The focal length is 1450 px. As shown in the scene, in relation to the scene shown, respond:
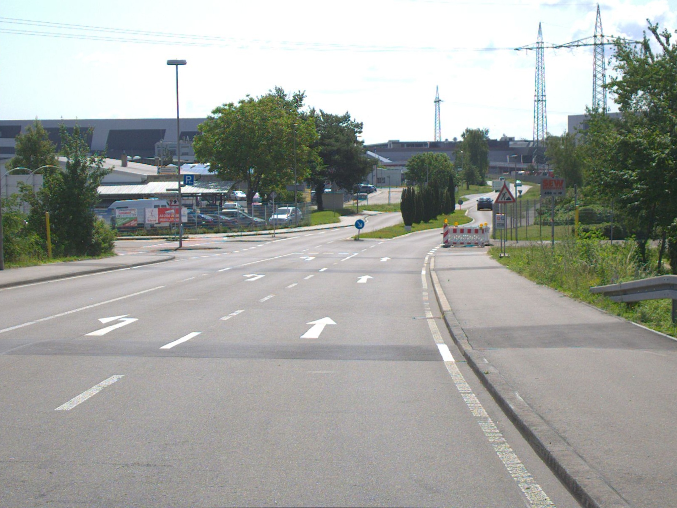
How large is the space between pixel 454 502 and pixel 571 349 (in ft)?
28.9

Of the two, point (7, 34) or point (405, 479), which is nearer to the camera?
point (405, 479)

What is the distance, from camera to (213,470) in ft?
29.7

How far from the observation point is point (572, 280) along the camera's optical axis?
31939mm

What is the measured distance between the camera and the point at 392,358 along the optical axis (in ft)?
55.1

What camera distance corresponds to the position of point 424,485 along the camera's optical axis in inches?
334

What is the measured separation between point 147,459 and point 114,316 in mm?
14281

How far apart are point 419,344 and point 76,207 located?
39400mm

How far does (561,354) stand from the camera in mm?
16062

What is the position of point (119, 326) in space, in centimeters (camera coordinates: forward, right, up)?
(2140, -323, -106)

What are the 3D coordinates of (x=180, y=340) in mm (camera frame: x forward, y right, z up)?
(18602, -2031, -1101)

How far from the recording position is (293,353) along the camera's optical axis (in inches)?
675

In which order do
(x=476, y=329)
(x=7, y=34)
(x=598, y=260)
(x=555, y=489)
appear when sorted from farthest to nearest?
(x=7, y=34) → (x=598, y=260) → (x=476, y=329) → (x=555, y=489)

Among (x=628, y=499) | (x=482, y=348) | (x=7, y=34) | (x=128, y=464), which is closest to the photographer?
(x=628, y=499)

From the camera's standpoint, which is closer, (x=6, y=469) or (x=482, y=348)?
(x=6, y=469)

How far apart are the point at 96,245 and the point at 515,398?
46.8 meters

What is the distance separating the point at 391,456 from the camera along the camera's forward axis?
9.58m

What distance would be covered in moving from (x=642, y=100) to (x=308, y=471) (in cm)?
3156

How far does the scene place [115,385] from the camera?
1365 centimetres

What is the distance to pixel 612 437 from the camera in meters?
9.80

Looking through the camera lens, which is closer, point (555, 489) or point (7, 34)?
point (555, 489)

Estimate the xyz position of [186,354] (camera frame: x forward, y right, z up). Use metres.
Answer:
(16.91, -1.77, -1.17)

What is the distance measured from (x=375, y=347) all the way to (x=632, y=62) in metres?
22.6
